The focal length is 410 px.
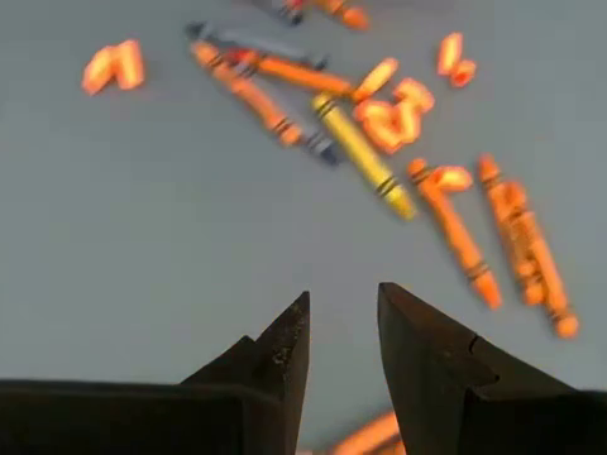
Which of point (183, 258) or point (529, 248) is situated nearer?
point (183, 258)

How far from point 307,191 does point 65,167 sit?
12.7 cm

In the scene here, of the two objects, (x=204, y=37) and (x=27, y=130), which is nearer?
(x=27, y=130)

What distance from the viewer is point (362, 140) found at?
246 mm

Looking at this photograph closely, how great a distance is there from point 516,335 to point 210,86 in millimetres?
219

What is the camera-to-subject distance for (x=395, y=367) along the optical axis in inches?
3.54

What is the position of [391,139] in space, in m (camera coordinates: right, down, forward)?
(0.051, -0.051, 0.239)

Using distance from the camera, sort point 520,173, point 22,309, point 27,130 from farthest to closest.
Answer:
point 520,173 → point 27,130 → point 22,309

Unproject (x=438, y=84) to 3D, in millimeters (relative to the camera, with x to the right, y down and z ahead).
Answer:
(91, -97, 278)

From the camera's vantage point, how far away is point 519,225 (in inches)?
9.10

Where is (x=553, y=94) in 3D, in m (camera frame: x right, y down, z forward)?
(0.178, -0.095, 0.293)

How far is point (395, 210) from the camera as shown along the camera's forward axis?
0.229 m

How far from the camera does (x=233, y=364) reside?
0.208ft

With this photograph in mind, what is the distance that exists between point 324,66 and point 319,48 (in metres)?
0.018

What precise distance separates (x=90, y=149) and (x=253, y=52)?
11.6cm

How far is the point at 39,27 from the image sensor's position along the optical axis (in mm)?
243

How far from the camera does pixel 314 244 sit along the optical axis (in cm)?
21.2

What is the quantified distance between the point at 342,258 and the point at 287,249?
0.093 ft

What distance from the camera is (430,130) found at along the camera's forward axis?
0.258m

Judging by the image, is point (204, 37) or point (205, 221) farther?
point (204, 37)

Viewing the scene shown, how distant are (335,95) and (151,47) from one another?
0.118 m

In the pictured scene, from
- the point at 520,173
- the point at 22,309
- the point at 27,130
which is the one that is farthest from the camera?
the point at 520,173

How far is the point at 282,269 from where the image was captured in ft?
0.666
